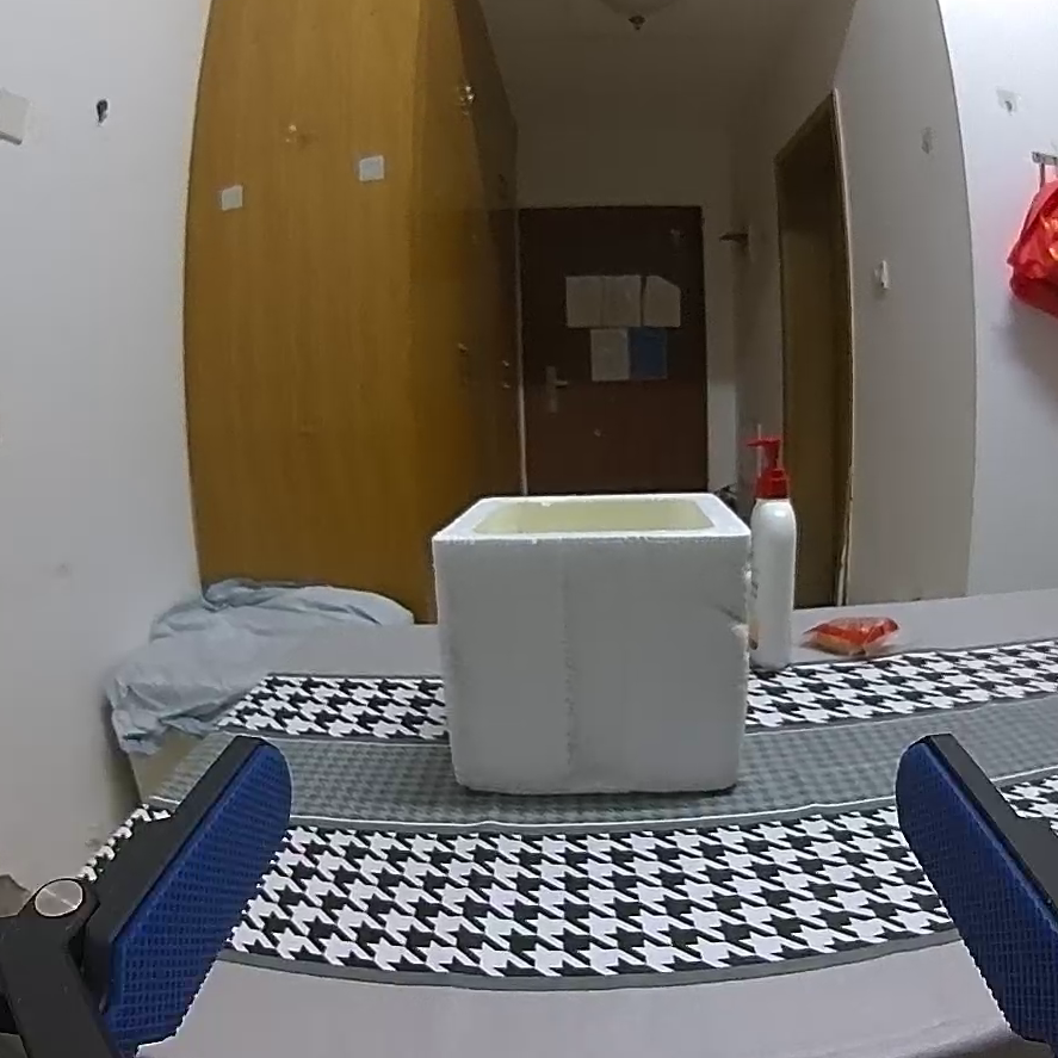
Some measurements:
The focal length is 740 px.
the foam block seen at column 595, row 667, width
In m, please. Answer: 0.175m
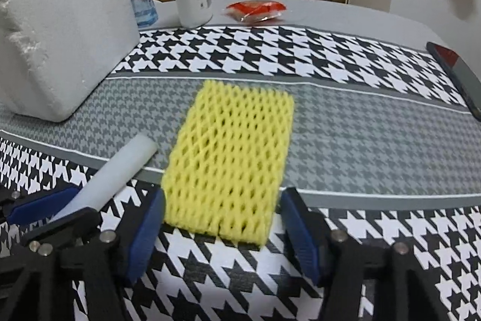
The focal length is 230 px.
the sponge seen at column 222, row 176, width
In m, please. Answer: 0.069m
